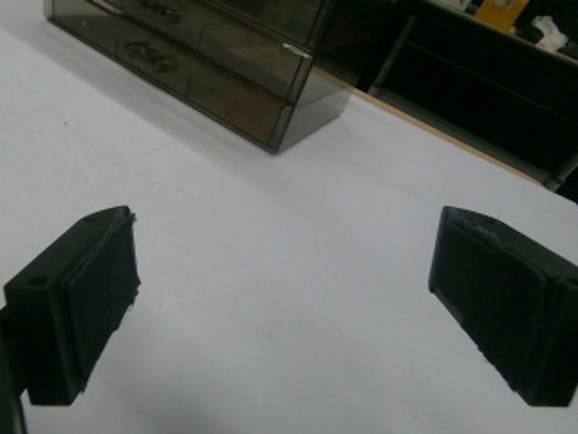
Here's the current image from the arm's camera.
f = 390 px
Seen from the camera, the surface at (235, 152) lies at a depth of 25.1 cm.
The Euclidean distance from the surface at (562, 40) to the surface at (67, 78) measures 135.9 cm.
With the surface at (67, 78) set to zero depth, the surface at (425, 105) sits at 135.1 cm.
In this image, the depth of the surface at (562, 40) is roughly 117.3 cm.
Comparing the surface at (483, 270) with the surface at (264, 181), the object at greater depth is the surface at (264, 181).
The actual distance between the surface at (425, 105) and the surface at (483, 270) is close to 165.3 cm.
